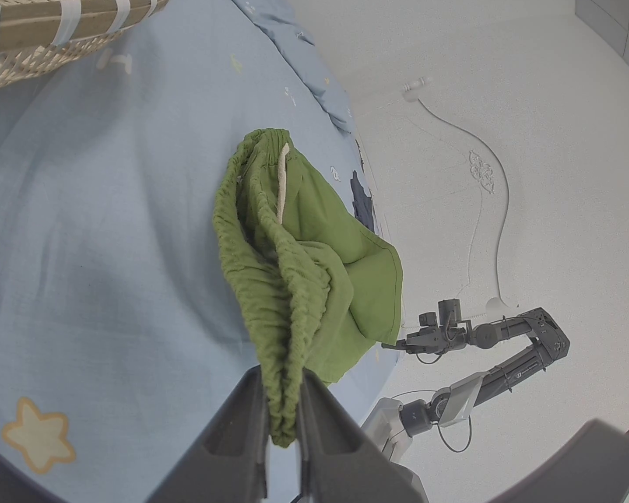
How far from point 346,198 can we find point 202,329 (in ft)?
1.856

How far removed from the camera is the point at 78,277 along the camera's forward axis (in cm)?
7.7

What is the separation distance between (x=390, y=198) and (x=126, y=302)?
1143 mm

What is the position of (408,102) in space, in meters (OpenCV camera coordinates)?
(0.573, -0.863, 1.156)

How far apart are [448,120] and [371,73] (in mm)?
733

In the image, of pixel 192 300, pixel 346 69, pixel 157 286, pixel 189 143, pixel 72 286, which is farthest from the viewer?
pixel 346 69

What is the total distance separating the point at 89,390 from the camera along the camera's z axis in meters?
0.066

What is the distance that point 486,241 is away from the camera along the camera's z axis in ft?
2.790

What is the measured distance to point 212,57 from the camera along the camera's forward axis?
0.221 metres

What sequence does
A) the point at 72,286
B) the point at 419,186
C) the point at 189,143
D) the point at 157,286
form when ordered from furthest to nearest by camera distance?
the point at 419,186 > the point at 189,143 > the point at 157,286 > the point at 72,286

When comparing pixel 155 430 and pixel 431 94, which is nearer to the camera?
pixel 155 430

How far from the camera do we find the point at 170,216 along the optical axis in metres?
0.138

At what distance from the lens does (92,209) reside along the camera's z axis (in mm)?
89

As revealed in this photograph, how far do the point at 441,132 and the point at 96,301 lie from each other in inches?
54.25

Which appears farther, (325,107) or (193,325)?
(325,107)

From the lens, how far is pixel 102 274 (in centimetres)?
8.9

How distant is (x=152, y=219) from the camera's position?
0.410 ft

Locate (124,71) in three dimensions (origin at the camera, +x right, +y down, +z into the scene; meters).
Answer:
(-0.144, -0.145, 0.110)

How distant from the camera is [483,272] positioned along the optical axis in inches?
32.86

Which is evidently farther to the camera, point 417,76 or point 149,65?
point 417,76

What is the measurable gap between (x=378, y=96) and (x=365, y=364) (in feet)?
4.864

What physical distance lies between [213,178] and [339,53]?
73.00 inches

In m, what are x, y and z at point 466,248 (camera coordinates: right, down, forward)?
(0.647, -0.012, 0.885)
